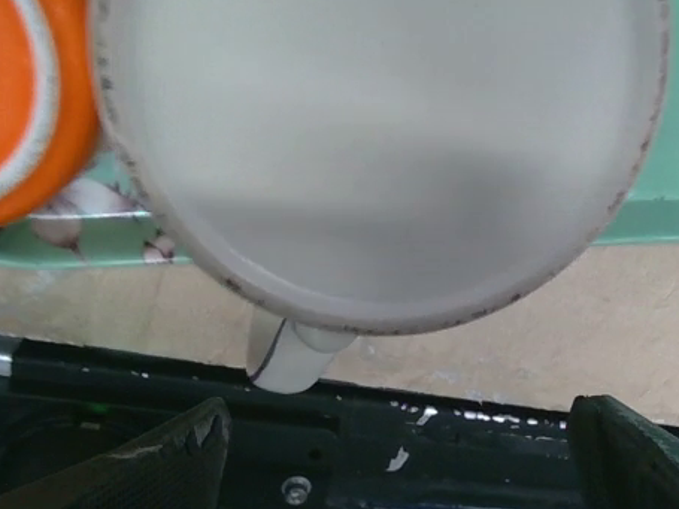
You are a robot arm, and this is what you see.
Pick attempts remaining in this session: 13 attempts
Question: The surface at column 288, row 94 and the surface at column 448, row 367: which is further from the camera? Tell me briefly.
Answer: The surface at column 448, row 367, I'd say.

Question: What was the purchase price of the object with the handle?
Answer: The purchase price cannot be determined from the photo.

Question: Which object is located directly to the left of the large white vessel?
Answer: An orange object with a white curved band is directly to the left of it.

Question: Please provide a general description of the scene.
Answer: A white mug with a speckled rim is seen close up from above, with its handle pointing toward the black gripper at the bottom of the view. Beside it are an orange object with a white curved band and a pale green tray-like item with a printed pattern. These items are on a light brown surface.

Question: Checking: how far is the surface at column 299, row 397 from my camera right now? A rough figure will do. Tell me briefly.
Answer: Estimated at 28 cm.

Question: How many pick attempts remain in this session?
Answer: There are 13 pick attempts remaining in this session.

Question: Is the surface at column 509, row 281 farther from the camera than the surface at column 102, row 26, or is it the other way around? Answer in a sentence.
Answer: The surface at column 509, row 281 lies farther out.

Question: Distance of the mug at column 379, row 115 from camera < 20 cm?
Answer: yes

